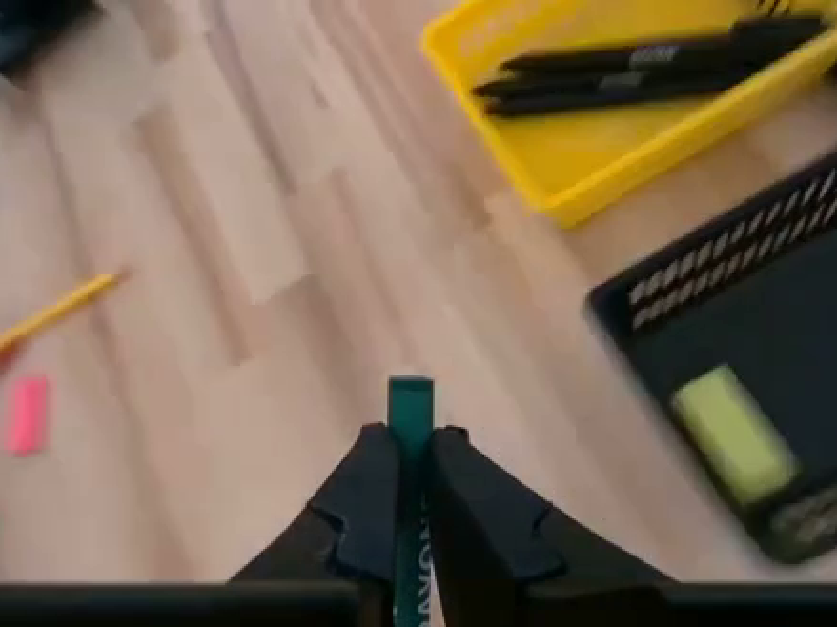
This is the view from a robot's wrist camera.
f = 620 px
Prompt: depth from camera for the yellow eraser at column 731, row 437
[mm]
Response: 242mm

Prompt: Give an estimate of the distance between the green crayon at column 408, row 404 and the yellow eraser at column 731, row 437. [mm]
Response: 200mm

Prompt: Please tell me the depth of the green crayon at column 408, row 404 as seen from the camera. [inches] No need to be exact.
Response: 4in

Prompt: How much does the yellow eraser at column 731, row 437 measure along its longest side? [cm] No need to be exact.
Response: 5cm

